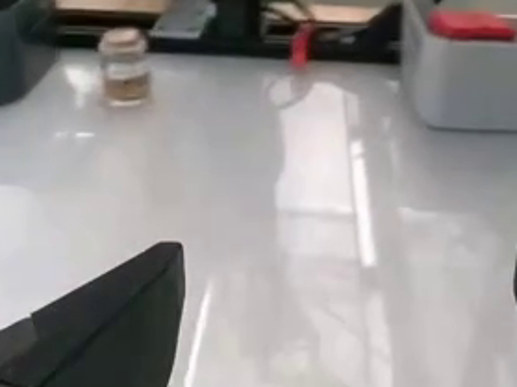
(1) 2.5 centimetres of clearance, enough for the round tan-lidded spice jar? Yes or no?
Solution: no
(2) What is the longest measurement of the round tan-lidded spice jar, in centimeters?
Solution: I'd put the round tan-lidded spice jar at 6.4 centimetres.
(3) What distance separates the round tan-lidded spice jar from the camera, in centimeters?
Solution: 49.6 centimetres.
